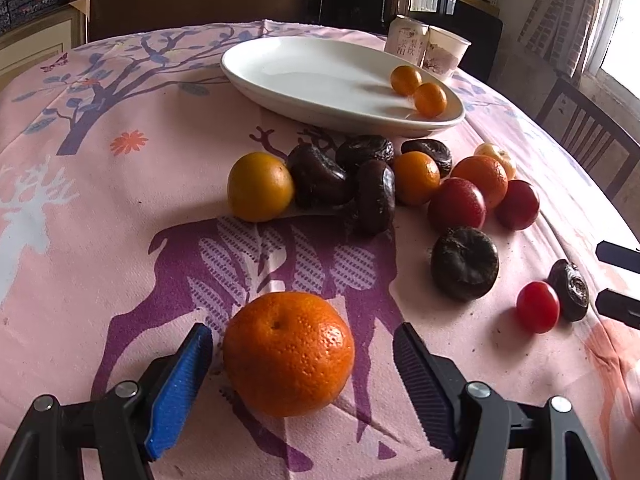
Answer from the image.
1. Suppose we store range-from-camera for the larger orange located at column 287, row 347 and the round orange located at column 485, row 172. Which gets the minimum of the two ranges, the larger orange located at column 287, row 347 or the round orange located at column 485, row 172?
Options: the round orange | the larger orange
the larger orange
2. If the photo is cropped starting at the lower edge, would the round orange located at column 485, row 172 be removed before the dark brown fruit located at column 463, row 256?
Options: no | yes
no
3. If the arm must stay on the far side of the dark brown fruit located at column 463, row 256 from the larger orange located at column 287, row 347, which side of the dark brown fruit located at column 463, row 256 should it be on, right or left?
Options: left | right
right
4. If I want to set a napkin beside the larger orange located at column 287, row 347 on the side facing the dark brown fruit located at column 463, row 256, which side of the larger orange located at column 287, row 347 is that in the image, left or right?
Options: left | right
right
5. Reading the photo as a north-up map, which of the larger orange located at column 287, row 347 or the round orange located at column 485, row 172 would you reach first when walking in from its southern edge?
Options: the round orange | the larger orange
the larger orange
